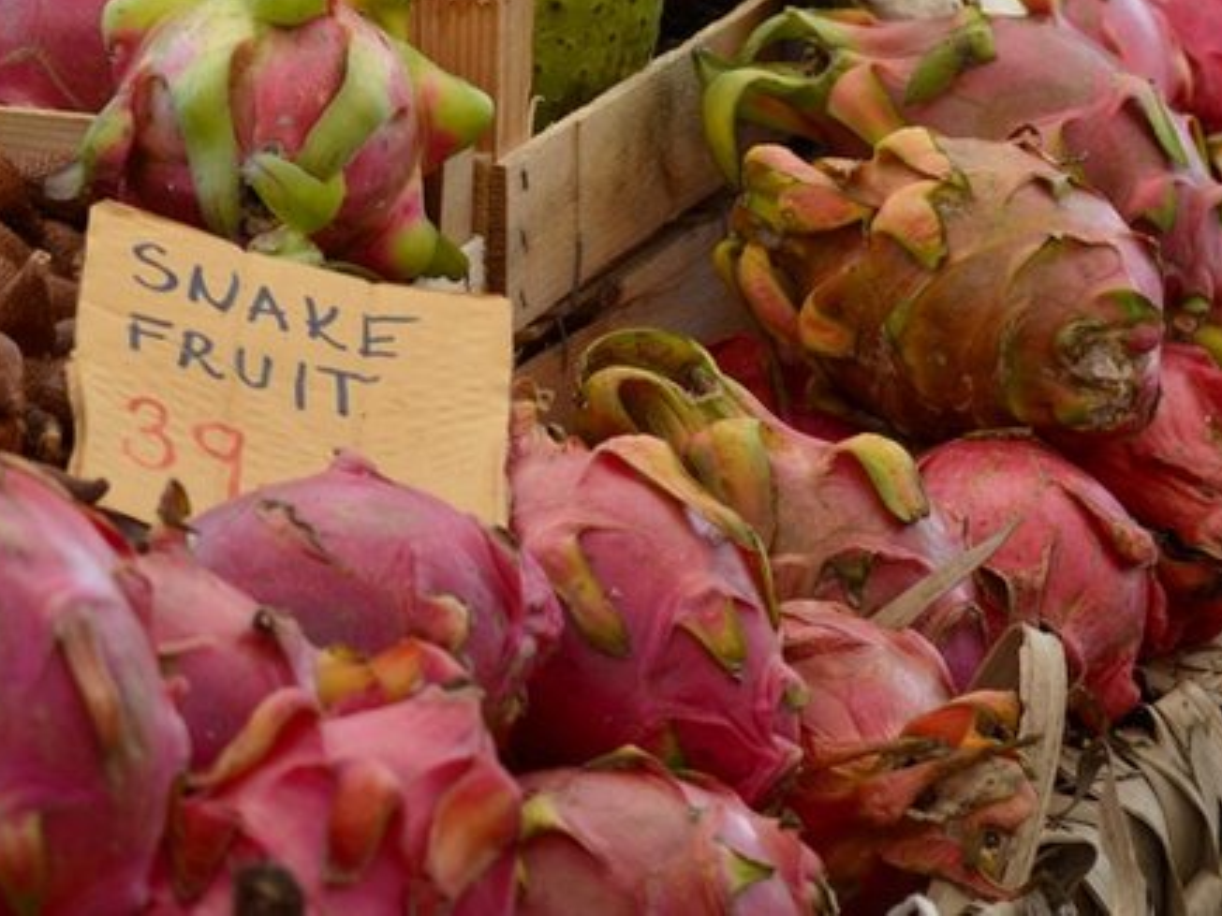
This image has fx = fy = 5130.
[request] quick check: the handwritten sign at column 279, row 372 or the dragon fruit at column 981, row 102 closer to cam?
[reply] the handwritten sign
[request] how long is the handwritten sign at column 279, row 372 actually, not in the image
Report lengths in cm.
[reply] 9.5 centimetres
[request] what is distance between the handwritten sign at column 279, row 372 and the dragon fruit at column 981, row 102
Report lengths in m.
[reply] 0.252 metres
